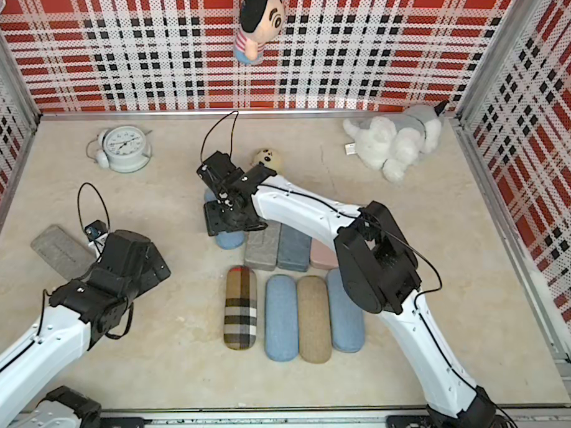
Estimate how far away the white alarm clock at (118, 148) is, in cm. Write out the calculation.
Real size ≈ 12.0 cm
Edges: (118, 125), (118, 172)
Size in the image = 172 - 125 = 47 px
Focal length ≈ 460 px
Distance from the camera = focal length × real size / size in the image = 460 × 12.0 / 47 = 117.4 cm
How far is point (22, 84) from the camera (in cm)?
118.0
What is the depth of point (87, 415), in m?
0.648
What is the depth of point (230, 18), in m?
1.060
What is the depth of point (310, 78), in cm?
122.0
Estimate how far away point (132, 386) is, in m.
0.813
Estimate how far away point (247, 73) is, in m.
1.209
